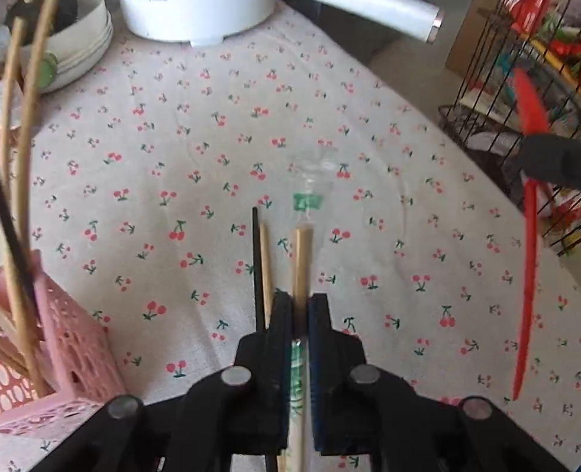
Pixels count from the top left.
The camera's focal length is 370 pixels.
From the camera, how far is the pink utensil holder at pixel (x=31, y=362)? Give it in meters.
roughly 0.15 meters
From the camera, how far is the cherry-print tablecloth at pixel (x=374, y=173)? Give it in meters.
roughly 0.32 meters
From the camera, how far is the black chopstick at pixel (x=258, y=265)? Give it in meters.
roughly 0.26 meters
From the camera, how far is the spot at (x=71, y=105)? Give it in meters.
roughly 0.33 meters
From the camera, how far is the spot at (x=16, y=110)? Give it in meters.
roughly 0.26 meters
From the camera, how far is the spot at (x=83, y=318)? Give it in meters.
roughly 0.19 meters
